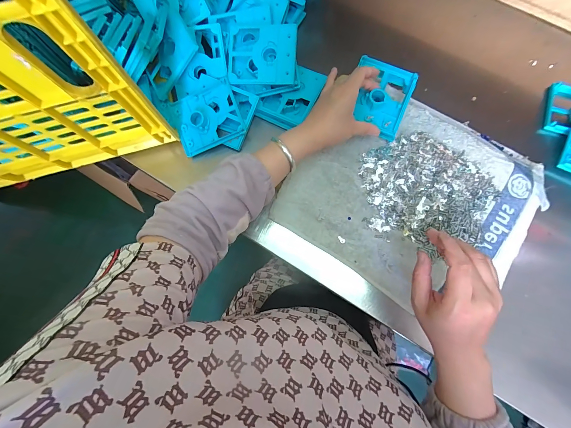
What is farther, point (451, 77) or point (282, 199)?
point (451, 77)

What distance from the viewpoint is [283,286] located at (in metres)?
0.572

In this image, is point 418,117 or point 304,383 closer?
point 304,383

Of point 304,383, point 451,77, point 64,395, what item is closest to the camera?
point 64,395

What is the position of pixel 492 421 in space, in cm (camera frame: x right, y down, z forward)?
(21.0, 21.1, 26.7)

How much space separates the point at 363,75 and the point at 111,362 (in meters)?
0.415

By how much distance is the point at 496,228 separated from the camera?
16.07 inches

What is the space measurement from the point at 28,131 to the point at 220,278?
88.7 centimetres

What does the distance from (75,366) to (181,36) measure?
0.465 metres

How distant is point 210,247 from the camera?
1.042 feet

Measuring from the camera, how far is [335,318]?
16.72 inches

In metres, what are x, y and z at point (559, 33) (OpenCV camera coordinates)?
(0.540, -0.354, 0.516)

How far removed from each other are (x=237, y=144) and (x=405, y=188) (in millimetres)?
288

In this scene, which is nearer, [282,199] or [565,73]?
[282,199]

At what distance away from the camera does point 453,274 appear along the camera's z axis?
0.835 feet

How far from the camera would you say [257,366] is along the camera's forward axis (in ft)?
0.720

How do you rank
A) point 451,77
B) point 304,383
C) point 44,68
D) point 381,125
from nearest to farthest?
point 304,383
point 44,68
point 381,125
point 451,77

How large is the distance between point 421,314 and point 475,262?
0.257 ft

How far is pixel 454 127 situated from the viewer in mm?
442

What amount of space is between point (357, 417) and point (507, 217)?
1.247ft

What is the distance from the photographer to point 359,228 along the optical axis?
41.6 centimetres

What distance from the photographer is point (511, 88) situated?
48.7 centimetres

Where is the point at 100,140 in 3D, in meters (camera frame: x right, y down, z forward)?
(-0.290, -0.115, 0.411)
